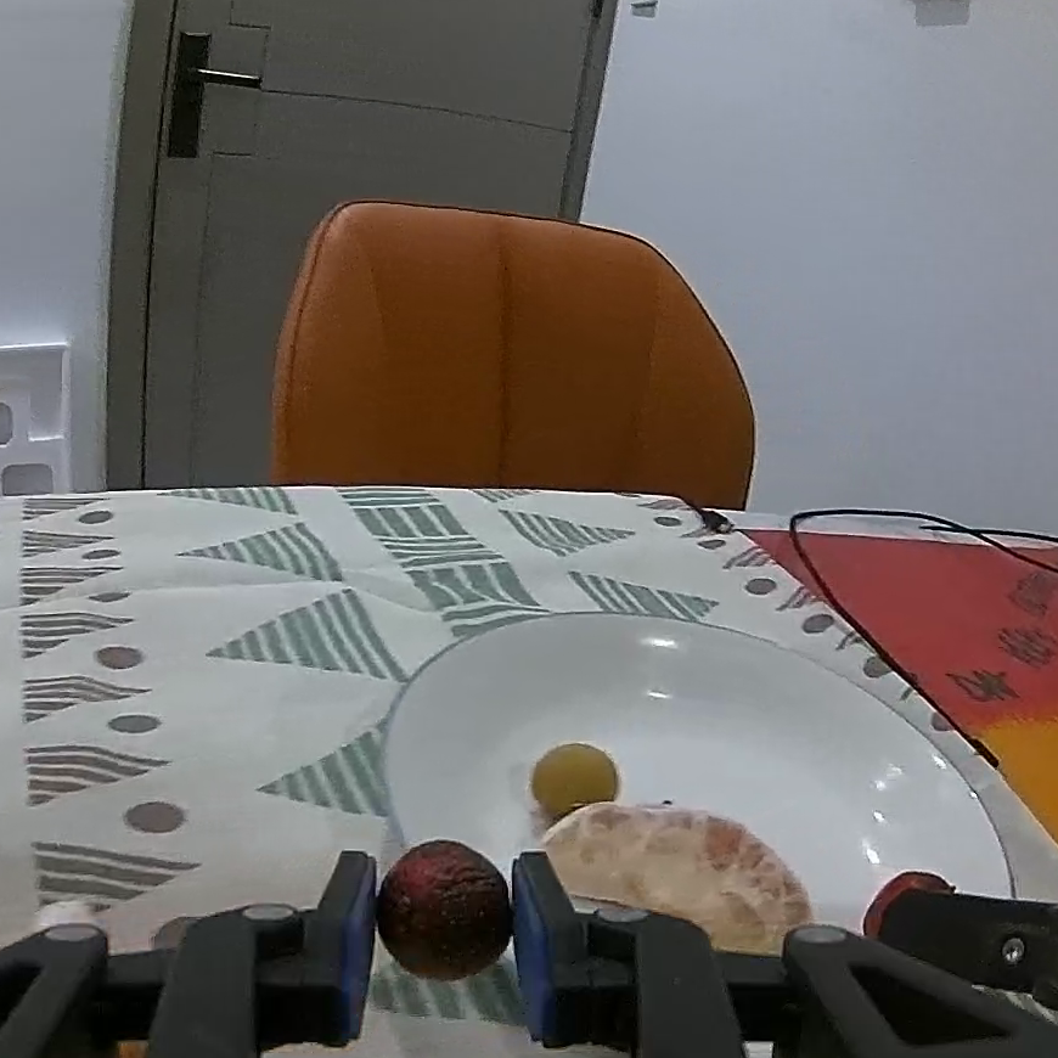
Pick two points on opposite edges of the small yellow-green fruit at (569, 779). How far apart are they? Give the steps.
Real size ~ 2.9 cm
Endpoints: (530, 794), (614, 762)
Size in the image = sqrt((614 - 530)**2 + (794 - 762)**2) = 90 px
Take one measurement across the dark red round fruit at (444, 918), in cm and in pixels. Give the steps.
Real size ~ 2.2 cm
Endpoints: (444, 840), (444, 980)
Size in the image = 980 - 840 = 140 px
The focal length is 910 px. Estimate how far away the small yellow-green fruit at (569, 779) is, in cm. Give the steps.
Distance from the camera = focal length * real size / size in the image = 910 * 2.9 / 90 = 29.3 cm
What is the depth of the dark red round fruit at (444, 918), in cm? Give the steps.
Distance from the camera = focal length * real size / size in the image = 910 * 2.2 / 140 = 14.3 cm
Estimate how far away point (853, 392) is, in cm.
104.9
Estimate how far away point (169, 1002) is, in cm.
8.0
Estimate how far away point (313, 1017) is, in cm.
9.5
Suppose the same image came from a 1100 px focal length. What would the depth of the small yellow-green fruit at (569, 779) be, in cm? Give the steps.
Distance from the camera = focal length * real size / size in the image = 1100 * 2.9 / 90 = 35.4 cm
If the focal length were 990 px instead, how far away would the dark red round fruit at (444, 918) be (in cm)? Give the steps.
Distance from the camera = focal length * real size / size in the image = 990 * 2.2 / 140 = 15.6 cm
